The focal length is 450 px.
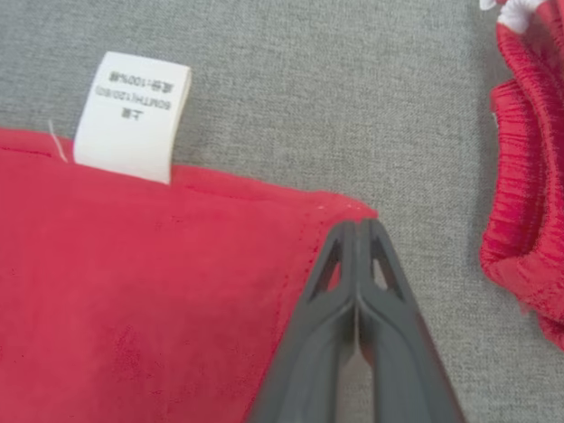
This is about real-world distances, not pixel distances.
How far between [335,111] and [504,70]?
3.01 inches

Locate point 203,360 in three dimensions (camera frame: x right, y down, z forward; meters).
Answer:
(-0.022, 0.042, 0.132)

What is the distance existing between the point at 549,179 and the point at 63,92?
0.160 meters

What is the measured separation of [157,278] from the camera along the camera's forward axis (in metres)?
0.140

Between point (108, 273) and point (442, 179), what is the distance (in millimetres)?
113

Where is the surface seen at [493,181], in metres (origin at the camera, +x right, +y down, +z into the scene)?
(0.078, -0.012, 0.155)

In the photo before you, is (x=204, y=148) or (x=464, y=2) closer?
(x=204, y=148)

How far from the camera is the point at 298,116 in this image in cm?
16.3

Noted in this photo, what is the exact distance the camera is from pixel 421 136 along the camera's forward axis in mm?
161

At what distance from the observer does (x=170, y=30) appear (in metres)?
0.175

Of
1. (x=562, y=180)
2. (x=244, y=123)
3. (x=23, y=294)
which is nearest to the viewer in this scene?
(x=562, y=180)

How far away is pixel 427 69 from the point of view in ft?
0.564

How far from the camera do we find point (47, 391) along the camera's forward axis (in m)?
0.130

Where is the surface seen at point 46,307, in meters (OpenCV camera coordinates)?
(-0.065, 0.027, 0.138)

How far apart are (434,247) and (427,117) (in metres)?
0.052

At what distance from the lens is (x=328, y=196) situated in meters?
0.148

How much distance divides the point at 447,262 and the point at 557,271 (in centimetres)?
3.7

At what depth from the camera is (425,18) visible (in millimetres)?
182

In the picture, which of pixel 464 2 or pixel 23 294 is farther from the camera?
pixel 464 2

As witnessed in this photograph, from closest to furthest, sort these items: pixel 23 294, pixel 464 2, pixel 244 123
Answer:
pixel 23 294
pixel 244 123
pixel 464 2

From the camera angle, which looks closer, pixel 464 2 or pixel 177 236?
pixel 177 236

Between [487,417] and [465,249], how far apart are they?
0.180 feet

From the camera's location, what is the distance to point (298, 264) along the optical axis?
0.456 ft
